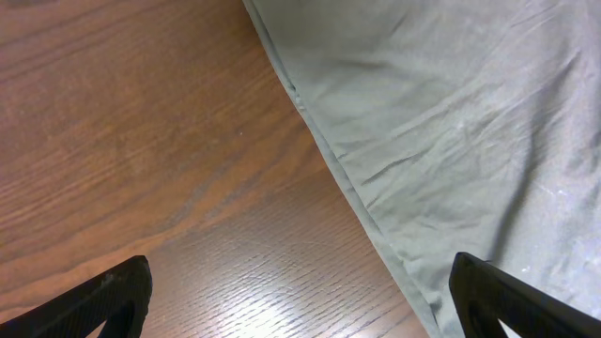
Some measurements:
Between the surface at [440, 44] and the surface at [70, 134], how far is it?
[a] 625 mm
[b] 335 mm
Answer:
b
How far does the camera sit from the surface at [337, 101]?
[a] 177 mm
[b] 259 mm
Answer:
b
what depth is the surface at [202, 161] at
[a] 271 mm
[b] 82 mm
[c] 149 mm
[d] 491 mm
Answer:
a
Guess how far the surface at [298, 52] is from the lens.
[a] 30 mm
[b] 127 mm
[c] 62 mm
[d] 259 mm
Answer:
d
